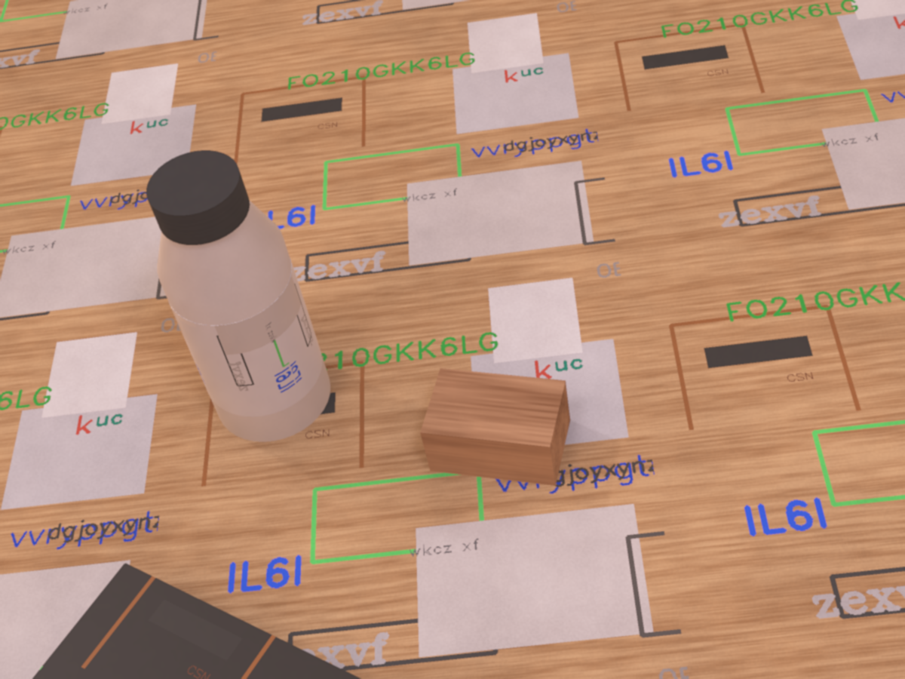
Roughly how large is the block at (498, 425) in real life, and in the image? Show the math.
Real span ≈ 4.9 cm
Endpoints: (425, 417), (566, 433)
Apparent span = sqrt((566 - 425)^2 + (433 - 417)^2) = 142 px
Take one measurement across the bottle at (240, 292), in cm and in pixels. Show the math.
Real span ≈ 4.2 cm
Endpoints: (174, 315), (295, 275)
Apparent span = sqrt((295 - 174)^2 + (315 - 275)^2) = 127 px
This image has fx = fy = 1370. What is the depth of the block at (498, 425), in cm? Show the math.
Depth = focal length * real span / apparent span = 1370 * 4.9 / 142 = 47.3 cm
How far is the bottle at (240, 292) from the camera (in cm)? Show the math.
Depth = focal length * real span / apparent span = 1370 * 4.2 / 127 = 45.3 cm
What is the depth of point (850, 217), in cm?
52.8
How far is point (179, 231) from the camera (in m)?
0.43
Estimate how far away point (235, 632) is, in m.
0.42
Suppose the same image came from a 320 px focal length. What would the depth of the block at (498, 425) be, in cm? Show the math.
Depth = focal length * real span / apparent span = 320 * 4.9 / 142 = 11.0 cm
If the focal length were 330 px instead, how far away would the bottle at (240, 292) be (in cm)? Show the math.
Depth = focal length * real span / apparent span = 330 * 4.2 / 127 = 10.9 cm
